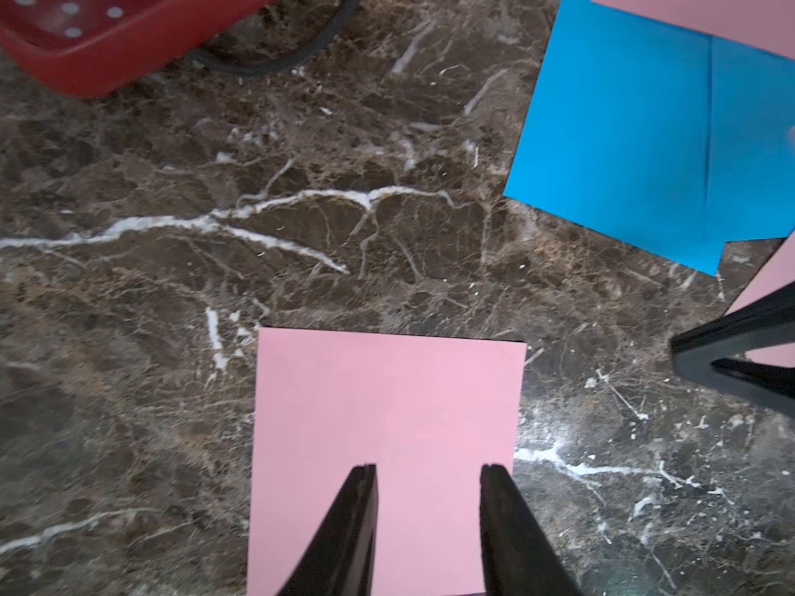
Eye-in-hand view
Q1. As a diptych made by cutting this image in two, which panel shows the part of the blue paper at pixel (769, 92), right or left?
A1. Right.

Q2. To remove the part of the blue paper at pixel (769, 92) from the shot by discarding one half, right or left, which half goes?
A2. Right.

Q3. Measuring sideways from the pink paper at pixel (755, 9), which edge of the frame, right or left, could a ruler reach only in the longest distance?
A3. Left.

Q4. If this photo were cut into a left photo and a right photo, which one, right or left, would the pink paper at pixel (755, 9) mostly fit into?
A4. Right.

